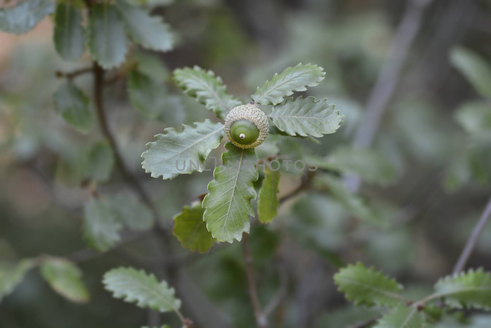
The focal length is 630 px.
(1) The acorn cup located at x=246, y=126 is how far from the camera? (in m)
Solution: 0.214 metres from the camera.
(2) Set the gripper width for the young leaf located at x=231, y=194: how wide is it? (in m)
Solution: Probably around 0.016 metres.
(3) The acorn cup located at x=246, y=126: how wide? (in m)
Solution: About 0.015 metres.
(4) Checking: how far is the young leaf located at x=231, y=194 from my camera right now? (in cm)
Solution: The young leaf located at x=231, y=194 sits about 21.8 centimetres away.
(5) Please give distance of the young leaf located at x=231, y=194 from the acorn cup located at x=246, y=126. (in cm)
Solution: roughly 2.4 centimetres
